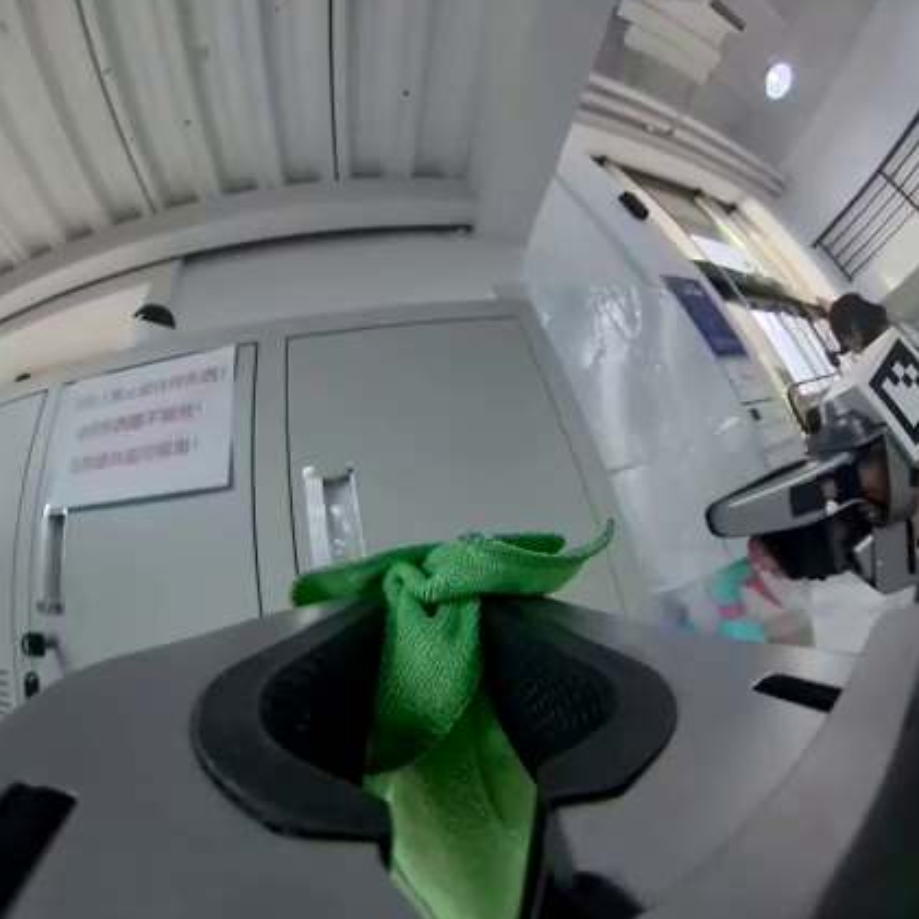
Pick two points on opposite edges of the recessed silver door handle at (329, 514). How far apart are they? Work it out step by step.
Actual size: about 4.3 cm
Edge pixels: (307, 517), (359, 510)
Apparent size = sqrt((359 - 307)^2 + (517 - 510)^2) = 52 px
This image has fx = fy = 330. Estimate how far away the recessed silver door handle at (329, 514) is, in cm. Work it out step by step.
Depth = focal length * actual size / apparent size = 330 * 4.3 / 52 = 27.3 cm
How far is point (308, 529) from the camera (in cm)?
25.0
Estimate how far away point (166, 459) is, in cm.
25.8
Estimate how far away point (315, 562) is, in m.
0.24
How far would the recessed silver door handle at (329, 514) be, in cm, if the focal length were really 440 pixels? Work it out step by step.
Depth = focal length * actual size / apparent size = 440 * 4.3 / 52 = 36.4 cm
